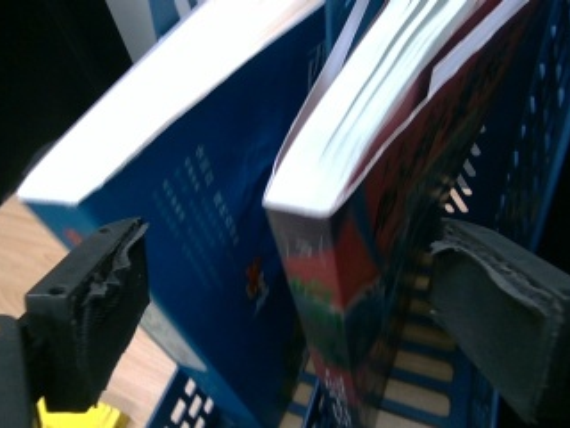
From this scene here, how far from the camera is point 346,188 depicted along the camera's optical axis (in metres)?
0.09

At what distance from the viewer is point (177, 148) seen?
0.13 meters

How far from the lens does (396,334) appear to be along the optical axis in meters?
0.26

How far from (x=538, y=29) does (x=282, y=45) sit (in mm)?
140

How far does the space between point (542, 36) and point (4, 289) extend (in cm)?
53.8

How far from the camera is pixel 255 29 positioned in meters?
0.16

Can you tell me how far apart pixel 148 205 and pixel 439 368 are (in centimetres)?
25.5

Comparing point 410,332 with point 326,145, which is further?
point 410,332

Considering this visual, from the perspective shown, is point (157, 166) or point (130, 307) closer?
point (130, 307)

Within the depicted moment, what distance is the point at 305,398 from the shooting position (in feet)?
0.95

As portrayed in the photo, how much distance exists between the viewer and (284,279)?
235 mm

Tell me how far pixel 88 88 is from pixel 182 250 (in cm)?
158.4

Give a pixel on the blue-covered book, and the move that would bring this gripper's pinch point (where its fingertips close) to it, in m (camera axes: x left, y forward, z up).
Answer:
[207,205], offset (0.030, 0.038, 0.010)

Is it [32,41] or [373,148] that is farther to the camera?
[32,41]

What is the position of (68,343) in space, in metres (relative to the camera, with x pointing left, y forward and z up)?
(0.035, 0.059, -0.021)

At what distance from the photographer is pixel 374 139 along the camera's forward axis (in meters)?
0.09

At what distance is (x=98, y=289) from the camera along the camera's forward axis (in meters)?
0.06

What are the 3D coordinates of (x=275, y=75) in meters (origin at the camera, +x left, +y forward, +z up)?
(0.004, 0.159, 0.057)
